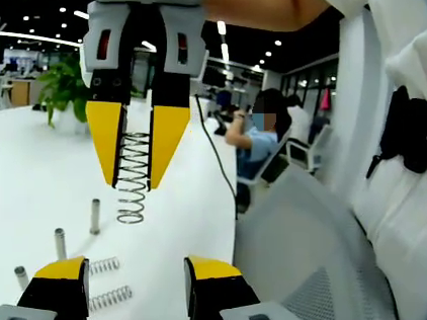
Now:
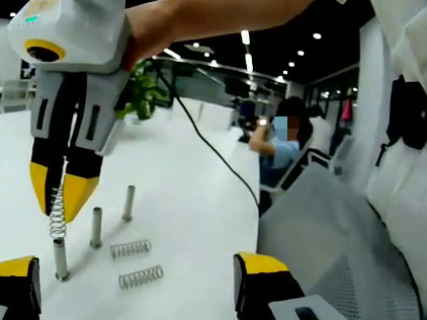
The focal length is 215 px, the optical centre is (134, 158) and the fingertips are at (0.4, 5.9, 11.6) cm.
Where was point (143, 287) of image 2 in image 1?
[111, 309]
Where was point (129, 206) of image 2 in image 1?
[95, 219]
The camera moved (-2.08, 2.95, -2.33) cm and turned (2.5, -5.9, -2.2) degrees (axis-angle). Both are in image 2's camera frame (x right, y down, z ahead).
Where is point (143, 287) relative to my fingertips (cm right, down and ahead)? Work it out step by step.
In image 1: (111, 309)
Lens distortion: too large to triangulate
Depth ~ 21.4 cm
Right of the camera ~ 1.0 cm
Down from the camera ~ 14.7 cm
Offset = (right, down, depth) - fingertips = (1.0, 14.7, 21.4) - (0.4, 5.9, 11.6) = (0.6, 8.8, 9.8) cm
Is that point where the fingertips would close? no
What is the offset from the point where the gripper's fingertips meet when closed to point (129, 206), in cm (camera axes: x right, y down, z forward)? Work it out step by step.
In image 1: (95, 219)
Lens distortion: too large to triangulate
Depth ~ 32.8 cm
Right of the camera = (x - centre x) * depth / focal length = (129 - 134) * 32.8 / 215 = -0.8 cm
Down from the camera = (y - centre y) * depth / focal length = (206 - 158) * 32.8 / 215 = 7.3 cm
Offset = (right, down, depth) - fingertips = (-0.8, 7.3, 32.8) - (0.4, 5.9, 11.6) = (-1.2, 1.4, 21.2) cm
Is that point where the fingertips would close? no
